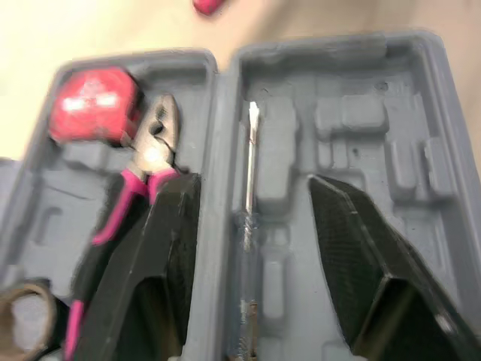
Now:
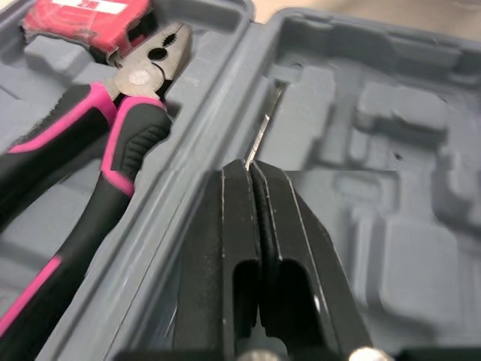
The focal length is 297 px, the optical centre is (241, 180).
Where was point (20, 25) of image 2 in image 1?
[49, 137]
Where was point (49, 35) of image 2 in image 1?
[73, 139]
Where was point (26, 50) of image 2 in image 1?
[65, 158]
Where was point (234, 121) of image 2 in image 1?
[231, 168]
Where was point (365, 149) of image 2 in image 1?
[330, 156]
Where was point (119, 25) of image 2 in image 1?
[120, 114]
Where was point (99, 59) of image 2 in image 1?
[116, 144]
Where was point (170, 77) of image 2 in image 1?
[174, 146]
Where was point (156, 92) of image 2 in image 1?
[167, 161]
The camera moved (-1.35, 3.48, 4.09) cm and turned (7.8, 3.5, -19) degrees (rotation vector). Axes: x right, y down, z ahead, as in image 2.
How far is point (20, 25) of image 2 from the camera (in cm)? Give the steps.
Match in image 1: (49, 137)
Lens distortion: small
Corrected for the turn = (49, 137) rotated by (-7.8, -3.5, 19) degrees = (46, 112)
Parallax in y = 112 − 25 = 87 px
Pixels from centre = 112 − 180 = -68 px
Depth = (focal length × move down − pixels from centre × move ahead) ÷ parallax = (297 × 3.48 − (-68) × 4.09) ÷ 87 = (1033.56 − (-278.12)) ÷ 87 = 1311.68 ÷ 87 = 15.1 cm
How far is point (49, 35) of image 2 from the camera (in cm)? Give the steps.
Match in image 1: (73, 139)
Lens distortion: small
Corrected for the turn = (73, 139) rotated by (-7.8, -3.5, 19) degrees = (69, 122)
Parallax in y = 122 − 35 = 87 px
Pixels from centre = 122 − 180 = -58 px
Depth = (focal length × move down − pixels from centre × move ahead) ÷ parallax = (297 × 3.48 − (-58) × 4.09) ÷ 87 = (1033.56 − (-237.22)) ÷ 87 = 1270.78 ÷ 87 = 14.6 cm
